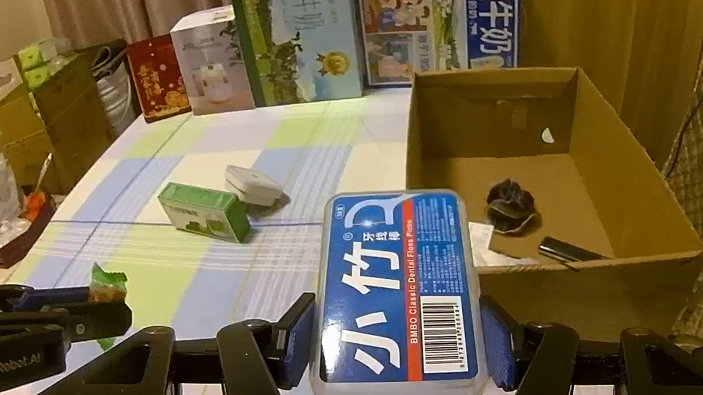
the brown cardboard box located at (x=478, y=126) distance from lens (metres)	0.563
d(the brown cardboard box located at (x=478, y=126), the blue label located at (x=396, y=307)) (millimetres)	466
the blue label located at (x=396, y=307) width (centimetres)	4.4
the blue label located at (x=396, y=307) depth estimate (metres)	0.126
